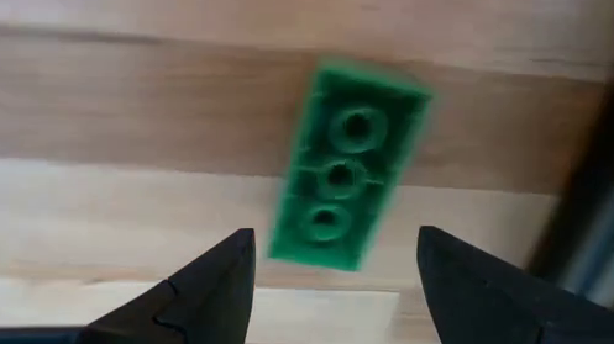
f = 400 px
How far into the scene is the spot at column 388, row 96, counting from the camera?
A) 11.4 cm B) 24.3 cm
A) 11.4 cm

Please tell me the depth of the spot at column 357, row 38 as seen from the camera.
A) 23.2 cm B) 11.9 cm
B) 11.9 cm

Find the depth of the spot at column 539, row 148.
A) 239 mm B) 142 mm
B) 142 mm

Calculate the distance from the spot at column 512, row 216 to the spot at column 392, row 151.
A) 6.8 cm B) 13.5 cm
A) 6.8 cm

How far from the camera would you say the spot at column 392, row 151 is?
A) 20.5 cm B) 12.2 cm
B) 12.2 cm

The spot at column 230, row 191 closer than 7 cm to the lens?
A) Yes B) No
B) No

